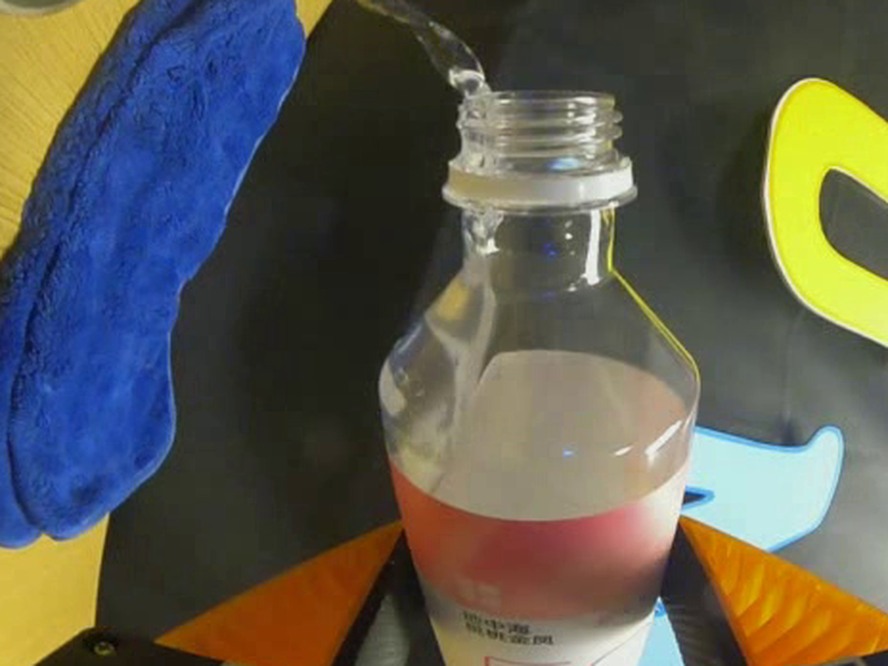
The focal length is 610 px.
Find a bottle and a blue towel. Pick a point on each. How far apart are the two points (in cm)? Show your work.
Bottle: at (536, 379), depth ≈ 8.7 cm
Blue towel: at (67, 389), depth ≈ 19.9 cm
Difference across the image ≈ 20.3 cm
Depth difference = 19.9 − 8.7 = 11.2 cm
Total distance = √(difference across the image² + depth difference²) = √(20.3² + 11.2²) = 23.2 cm
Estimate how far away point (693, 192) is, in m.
0.564
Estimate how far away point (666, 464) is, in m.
0.088
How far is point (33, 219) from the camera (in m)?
0.176
